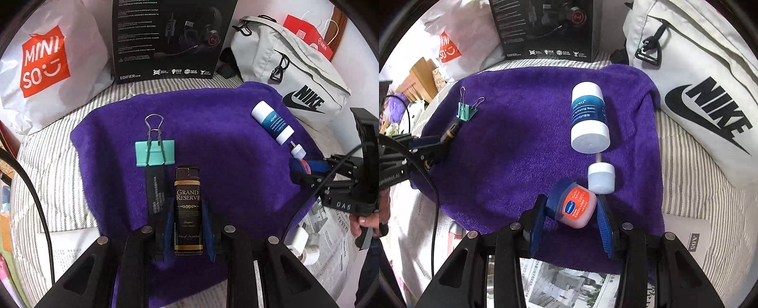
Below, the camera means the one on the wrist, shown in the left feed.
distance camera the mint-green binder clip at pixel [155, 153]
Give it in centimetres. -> 14.9 centimetres
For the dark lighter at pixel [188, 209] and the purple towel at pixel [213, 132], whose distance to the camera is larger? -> the purple towel
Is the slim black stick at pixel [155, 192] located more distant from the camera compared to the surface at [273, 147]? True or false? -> false
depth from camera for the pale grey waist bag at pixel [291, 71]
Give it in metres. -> 0.194 metres
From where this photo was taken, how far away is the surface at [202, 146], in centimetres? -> 17.9 centimetres
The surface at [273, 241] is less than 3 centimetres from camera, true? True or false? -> false
